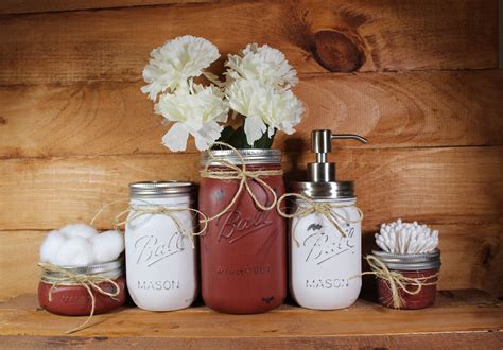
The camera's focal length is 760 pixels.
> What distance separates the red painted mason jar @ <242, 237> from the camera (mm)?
797 millimetres
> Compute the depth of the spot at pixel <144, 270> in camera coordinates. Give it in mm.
811 millimetres
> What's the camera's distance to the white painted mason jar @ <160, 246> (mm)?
809 millimetres
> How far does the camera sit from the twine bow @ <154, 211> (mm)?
808 millimetres
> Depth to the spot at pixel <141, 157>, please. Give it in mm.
908 millimetres
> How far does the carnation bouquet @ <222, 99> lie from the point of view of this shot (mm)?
827 millimetres
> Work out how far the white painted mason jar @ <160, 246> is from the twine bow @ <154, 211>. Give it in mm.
38 millimetres
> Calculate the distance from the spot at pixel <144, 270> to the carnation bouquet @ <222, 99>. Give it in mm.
202 millimetres
